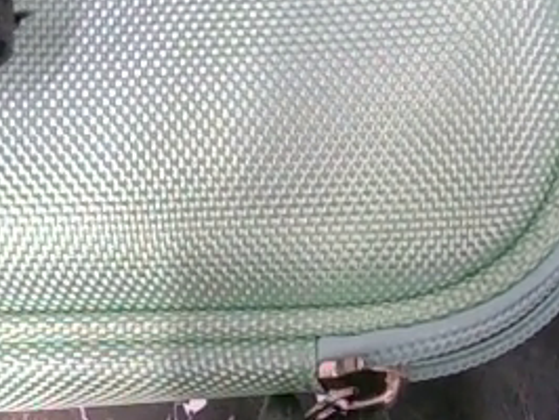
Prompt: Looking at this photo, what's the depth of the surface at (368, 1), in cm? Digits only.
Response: 12.6

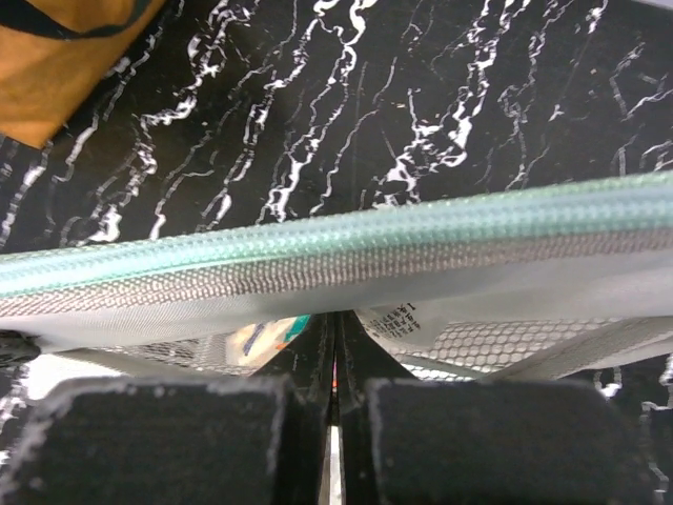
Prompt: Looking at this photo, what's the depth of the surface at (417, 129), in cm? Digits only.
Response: 39.0

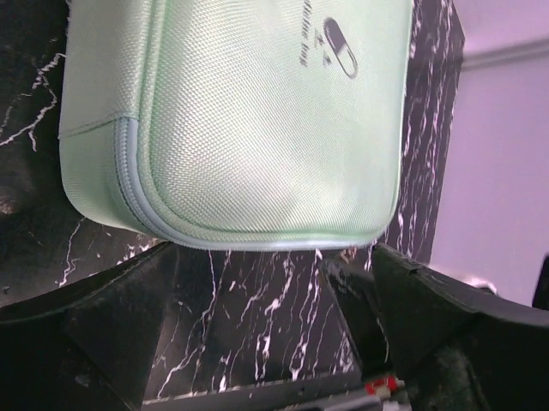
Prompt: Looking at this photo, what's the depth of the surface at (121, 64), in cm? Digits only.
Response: 13.0

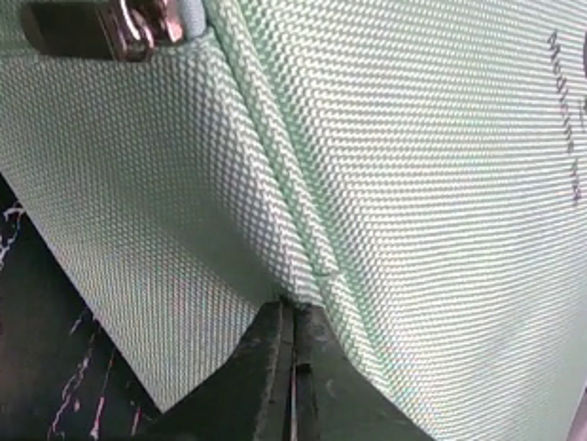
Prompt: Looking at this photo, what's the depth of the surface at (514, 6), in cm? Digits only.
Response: 16.3

